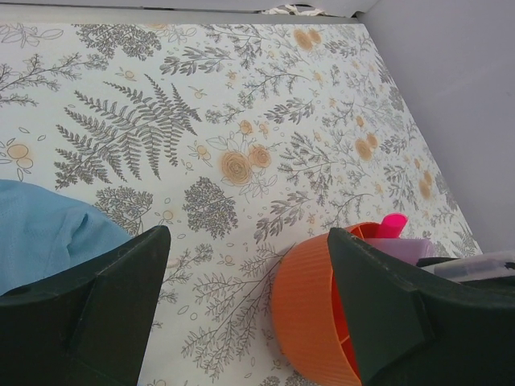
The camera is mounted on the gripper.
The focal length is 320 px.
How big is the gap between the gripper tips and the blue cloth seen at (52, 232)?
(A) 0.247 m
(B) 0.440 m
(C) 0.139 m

C

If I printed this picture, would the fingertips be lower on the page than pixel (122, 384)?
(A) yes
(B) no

B

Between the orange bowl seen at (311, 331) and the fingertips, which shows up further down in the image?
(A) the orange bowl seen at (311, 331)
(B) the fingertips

A

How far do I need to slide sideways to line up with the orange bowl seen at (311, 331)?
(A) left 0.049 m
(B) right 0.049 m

B

